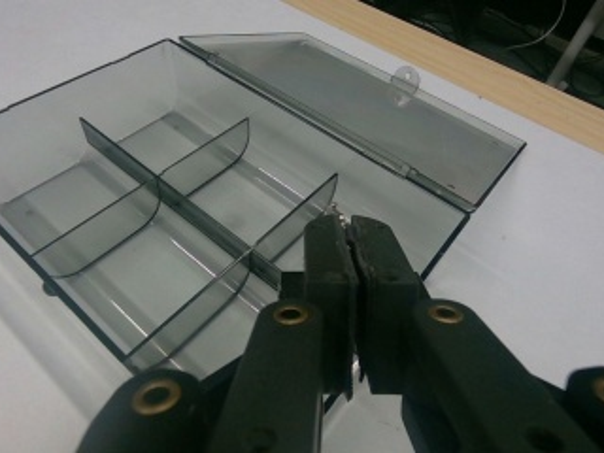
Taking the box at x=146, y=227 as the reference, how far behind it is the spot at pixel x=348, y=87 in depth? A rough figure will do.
0.09 meters

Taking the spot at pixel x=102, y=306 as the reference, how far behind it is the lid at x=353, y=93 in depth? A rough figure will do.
0.11 meters

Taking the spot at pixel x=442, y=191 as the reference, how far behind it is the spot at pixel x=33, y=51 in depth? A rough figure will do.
0.12 meters

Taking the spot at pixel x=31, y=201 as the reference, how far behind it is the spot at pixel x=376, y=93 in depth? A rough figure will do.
0.08 meters

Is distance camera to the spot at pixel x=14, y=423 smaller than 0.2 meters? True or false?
true

